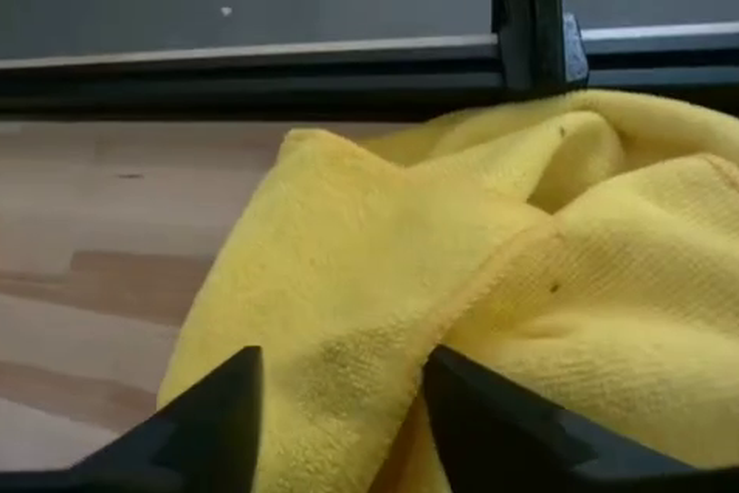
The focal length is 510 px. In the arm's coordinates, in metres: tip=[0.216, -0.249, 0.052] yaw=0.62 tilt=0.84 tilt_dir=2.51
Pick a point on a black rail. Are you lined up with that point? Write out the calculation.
Black rail: pixel (262, 70)
Spot straight below the gripper: (375, 390)
Error right in the picture ≈ -0.045 m
Error up in the picture ≈ 0.145 m
Picture right, in the arm's axes = (cos(yaw), sin(yaw)) = (cos(0.62), sin(0.62)) = (0.814, 0.581)
Picture up, in the arm's axes = (-sin(yaw), cos(yaw)) = (-0.581, 0.814)
Move = error right * picture right + error up * picture up = -0.045 * (0.814, 0.581) + 0.145 * (-0.581, 0.814) = (-0.121, 0.092) m
New position = tip + move = (0.216, -0.249) + (-0.121, 0.092) = (0.095, -0.157) m
Length of the move = sqrt((-0.121)^2 + 0.092^2) = 0.152 m
Lined up (within 0.02 m)? 0.152 >= 0.02, so no
